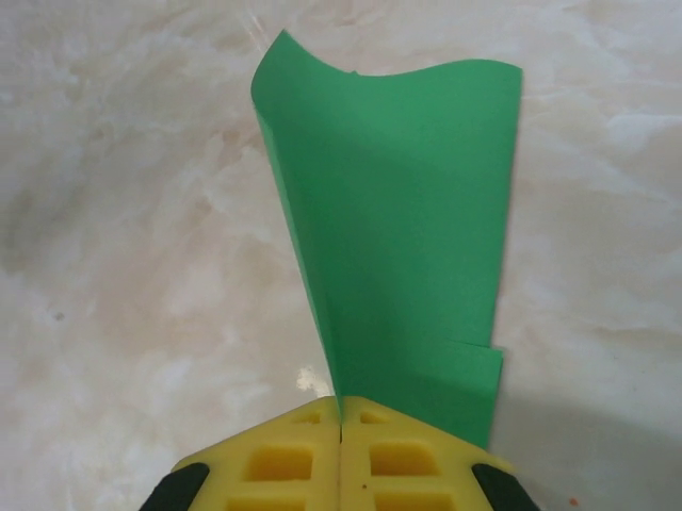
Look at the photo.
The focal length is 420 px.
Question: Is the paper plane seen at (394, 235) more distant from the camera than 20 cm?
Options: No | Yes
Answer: No

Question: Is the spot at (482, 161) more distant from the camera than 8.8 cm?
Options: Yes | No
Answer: Yes

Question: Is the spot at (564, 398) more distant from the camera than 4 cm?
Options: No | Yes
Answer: Yes

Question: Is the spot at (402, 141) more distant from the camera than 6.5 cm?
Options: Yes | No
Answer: Yes

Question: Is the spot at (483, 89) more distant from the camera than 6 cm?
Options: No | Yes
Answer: Yes

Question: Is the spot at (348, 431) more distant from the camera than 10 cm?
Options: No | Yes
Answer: No

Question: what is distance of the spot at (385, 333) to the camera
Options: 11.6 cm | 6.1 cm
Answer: 11.6 cm

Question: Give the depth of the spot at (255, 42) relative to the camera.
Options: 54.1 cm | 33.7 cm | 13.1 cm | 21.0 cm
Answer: 21.0 cm

